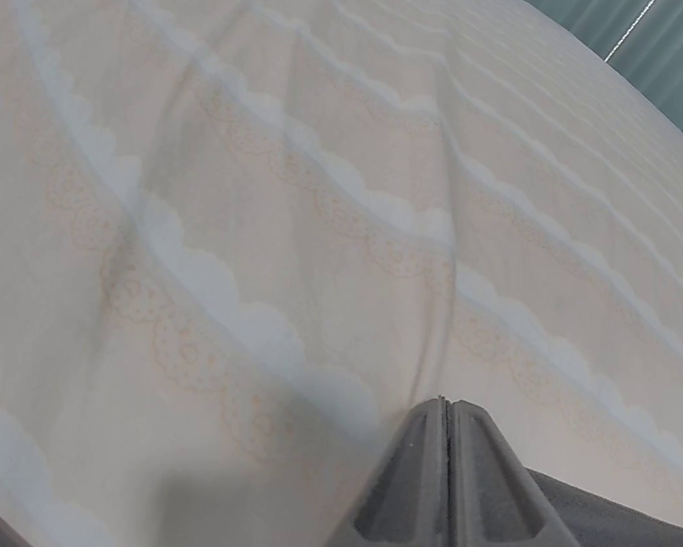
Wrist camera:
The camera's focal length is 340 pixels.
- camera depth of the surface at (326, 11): 244 mm
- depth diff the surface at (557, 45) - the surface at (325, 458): 406 mm
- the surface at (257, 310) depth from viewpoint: 113 mm
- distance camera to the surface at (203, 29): 189 mm
